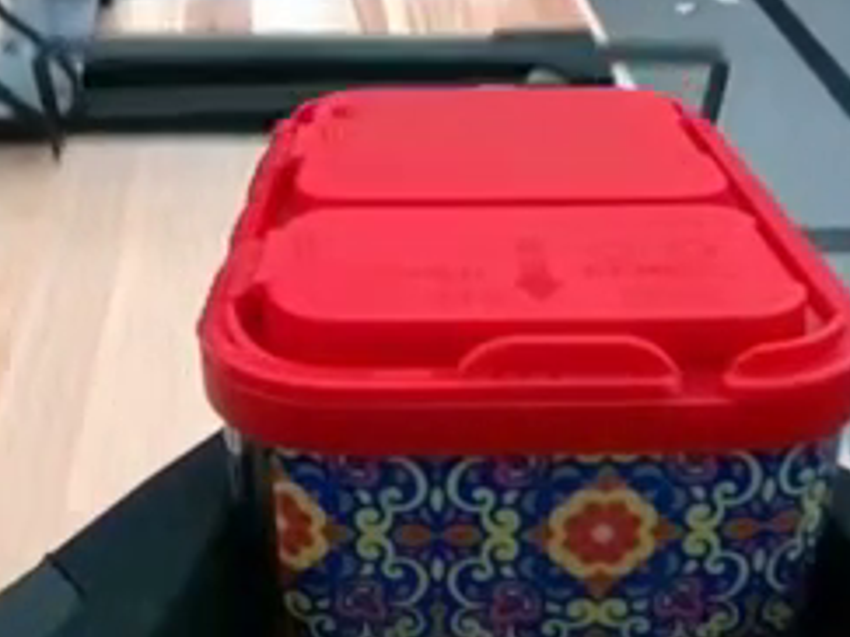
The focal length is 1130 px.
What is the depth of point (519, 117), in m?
0.107
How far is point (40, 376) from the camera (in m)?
0.473
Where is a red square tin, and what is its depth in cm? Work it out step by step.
Pixel: (533, 449)
Endpoints: (264, 495), (827, 495)
Size in pixels = 827 - 264 = 563 px
Real size ~ 3.8 cm
Depth = focal length * real size / size in pixels = 1130 * 3.8 / 563 = 7.6 cm
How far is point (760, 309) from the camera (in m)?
0.075
